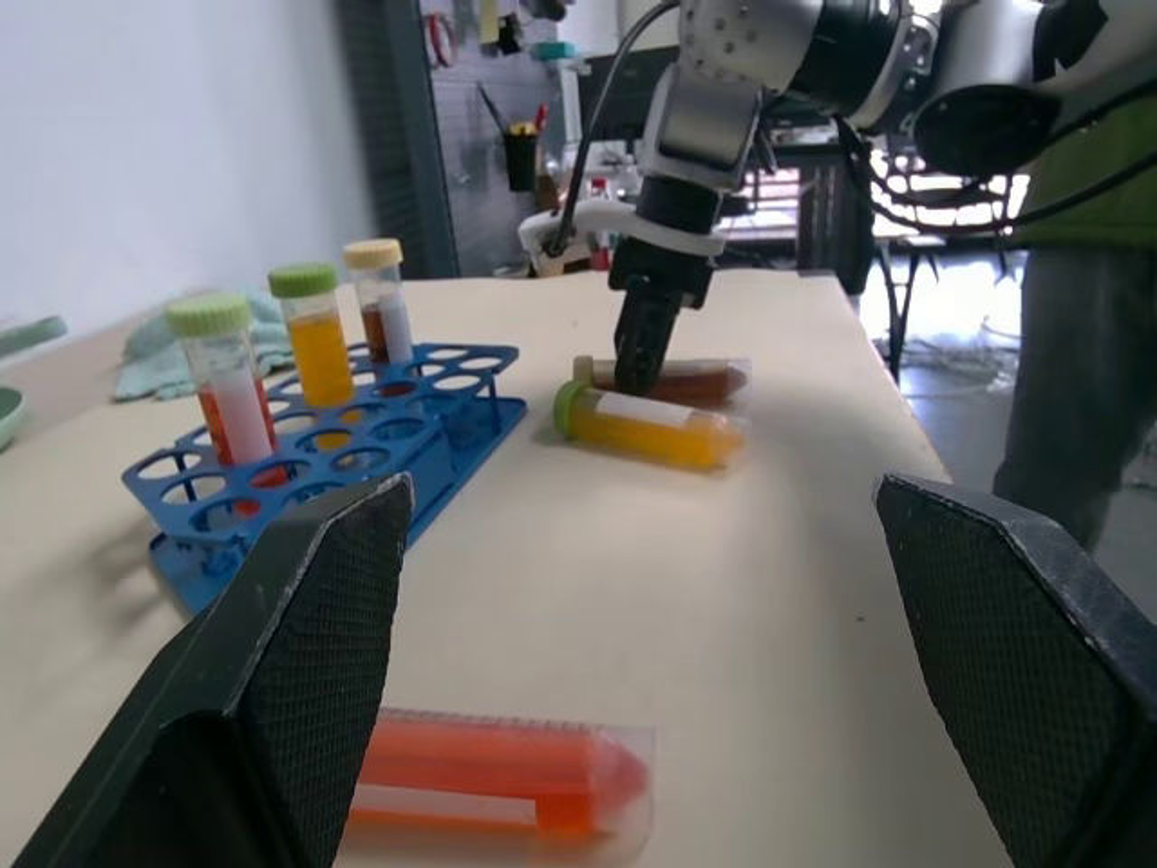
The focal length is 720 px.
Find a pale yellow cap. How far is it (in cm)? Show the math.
Location: (384, 252)
Endpoints: (344, 254), (402, 254)
Size in pixels = 402 - 344 = 58 px
Physical size ~ 3.4 cm
Depth = focal length * physical size / size in pixels = 720 * 3.4 / 58 = 42.2 cm
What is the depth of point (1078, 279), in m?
0.827
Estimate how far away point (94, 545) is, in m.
0.361
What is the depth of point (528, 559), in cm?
32.3
